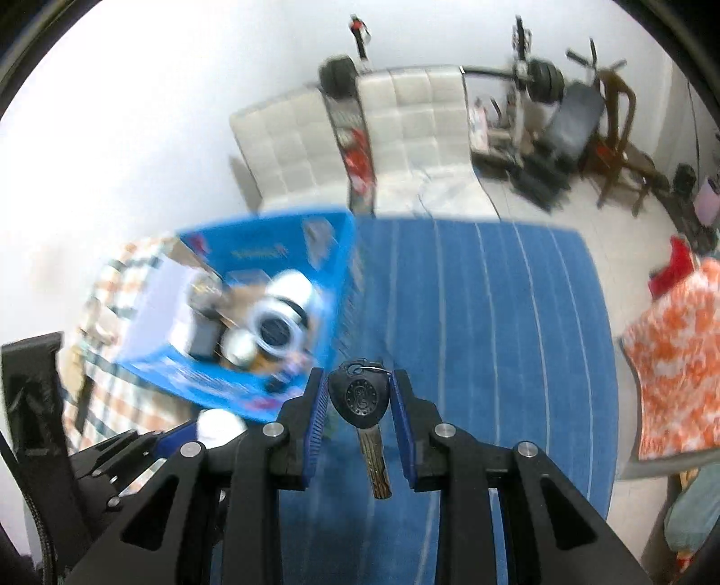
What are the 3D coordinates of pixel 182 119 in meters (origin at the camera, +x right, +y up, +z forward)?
(-0.675, 0.722, 0.732)

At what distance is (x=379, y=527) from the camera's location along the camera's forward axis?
229 millimetres

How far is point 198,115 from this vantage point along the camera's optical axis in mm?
805

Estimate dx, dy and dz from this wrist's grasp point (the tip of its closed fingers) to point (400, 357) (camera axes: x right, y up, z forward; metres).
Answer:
(0.052, -0.026, 0.199)

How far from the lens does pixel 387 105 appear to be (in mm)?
783

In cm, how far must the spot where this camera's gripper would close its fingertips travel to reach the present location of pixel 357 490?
20.9

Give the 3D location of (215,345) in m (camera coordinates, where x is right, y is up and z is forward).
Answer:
(-0.205, -0.057, 0.364)

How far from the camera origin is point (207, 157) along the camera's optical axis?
924 millimetres

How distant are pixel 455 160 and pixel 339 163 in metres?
0.45

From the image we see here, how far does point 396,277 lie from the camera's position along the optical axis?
387mm

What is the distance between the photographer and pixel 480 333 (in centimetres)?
31.9

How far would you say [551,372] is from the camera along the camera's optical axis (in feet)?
0.89

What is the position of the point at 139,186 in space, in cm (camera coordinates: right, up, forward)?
(-71.9, 39.5, 64.8)

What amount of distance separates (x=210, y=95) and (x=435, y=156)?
100.5 cm

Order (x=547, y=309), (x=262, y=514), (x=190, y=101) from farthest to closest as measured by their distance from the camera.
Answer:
(x=190, y=101), (x=547, y=309), (x=262, y=514)

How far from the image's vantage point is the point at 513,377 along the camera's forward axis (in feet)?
0.93

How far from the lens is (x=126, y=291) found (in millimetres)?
530

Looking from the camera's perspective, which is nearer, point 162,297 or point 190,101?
point 162,297

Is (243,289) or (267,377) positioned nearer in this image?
(267,377)

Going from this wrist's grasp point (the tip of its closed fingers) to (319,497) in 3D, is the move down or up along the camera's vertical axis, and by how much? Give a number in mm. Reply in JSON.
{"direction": "down", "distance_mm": 180}

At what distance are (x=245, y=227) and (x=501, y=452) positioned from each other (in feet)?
1.28

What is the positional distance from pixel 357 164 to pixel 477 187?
860 mm

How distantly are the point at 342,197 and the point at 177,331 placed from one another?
78.2cm

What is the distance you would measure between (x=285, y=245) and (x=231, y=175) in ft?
3.33

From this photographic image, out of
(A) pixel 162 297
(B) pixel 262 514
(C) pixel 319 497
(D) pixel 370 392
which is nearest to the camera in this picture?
(B) pixel 262 514

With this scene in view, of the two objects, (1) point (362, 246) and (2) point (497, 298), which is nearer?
(2) point (497, 298)

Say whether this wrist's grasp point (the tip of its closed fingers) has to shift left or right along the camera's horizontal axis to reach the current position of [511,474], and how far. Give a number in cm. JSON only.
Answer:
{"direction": "right", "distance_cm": 4.3}
